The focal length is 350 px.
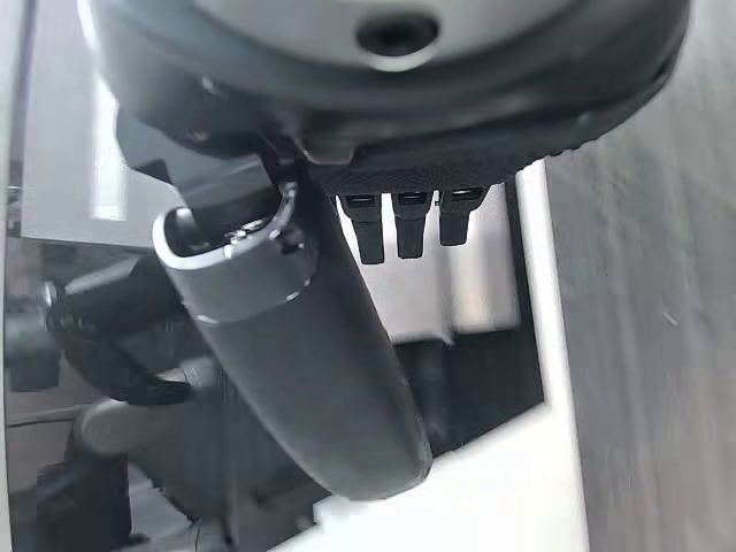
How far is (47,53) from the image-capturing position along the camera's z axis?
0.163m

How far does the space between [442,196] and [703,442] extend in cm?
62.0

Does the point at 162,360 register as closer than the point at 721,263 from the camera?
Yes

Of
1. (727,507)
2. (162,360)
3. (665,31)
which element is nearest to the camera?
(665,31)

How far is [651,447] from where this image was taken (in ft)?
1.708

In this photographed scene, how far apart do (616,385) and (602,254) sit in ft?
0.705

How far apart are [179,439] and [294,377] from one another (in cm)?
15.4

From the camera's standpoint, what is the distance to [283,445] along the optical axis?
0.083 meters

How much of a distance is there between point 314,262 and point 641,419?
26.33 inches

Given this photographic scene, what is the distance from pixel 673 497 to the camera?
1.629 feet

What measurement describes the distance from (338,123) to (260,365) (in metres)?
0.045

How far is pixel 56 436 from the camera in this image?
0.151 metres

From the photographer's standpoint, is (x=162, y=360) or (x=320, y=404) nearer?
(x=320, y=404)

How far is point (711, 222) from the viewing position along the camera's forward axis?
495 mm

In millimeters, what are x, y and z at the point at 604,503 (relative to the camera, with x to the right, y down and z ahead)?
(378, 345, 555)

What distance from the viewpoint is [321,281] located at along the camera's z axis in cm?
6.2

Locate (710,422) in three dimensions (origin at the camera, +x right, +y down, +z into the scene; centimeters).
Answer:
(47.4, 18.8, 47.7)

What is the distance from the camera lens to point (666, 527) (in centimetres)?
49.9

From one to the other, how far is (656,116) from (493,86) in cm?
72.1

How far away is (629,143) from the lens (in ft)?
1.901

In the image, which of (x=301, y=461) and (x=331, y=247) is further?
(x=301, y=461)

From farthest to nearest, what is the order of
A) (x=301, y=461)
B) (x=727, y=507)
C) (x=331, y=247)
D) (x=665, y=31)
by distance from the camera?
(x=727, y=507) > (x=301, y=461) > (x=331, y=247) > (x=665, y=31)

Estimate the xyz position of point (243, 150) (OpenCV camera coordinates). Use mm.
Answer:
(-19, -21, 54)
